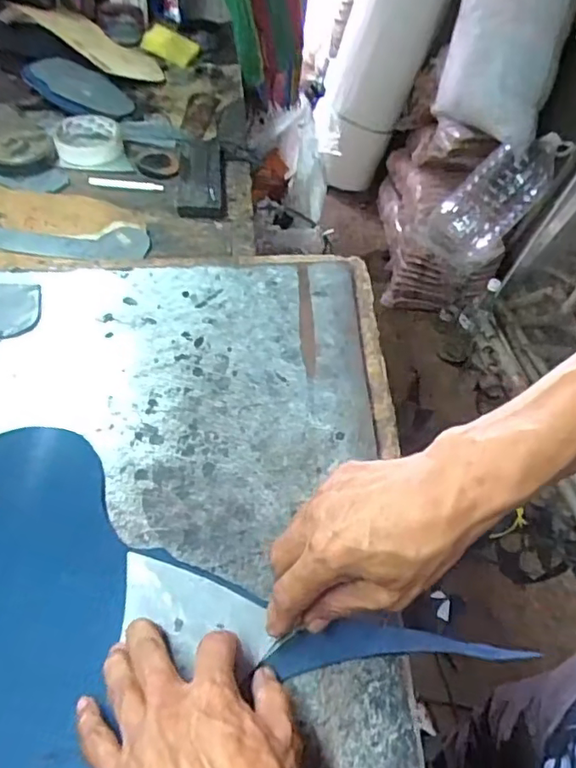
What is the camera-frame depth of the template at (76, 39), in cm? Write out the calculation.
Opposite edges: (9, 3), (162, 81)
Real size parallel to the image plane ~ 26.7 cm
Size in the image = sqrt((162 - 9)**2 + (81 - 3)**2) = 172 px
Focal length ~ 590 px
Distance from the camera = focal length * real size / size in the image = 590 * 26.7 / 172 = 91.6 cm
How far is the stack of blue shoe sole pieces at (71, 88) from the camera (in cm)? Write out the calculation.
Opposite edges: (23, 68), (132, 114)
Real size parallel to the image plane ~ 17.5 cm
Size in the image = sqrt((132 - 23)**2 + (114 - 68)**2) = 118 px
Distance from the camera = focal length * real size / size in the image = 590 * 17.5 / 118 = 87.5 cm
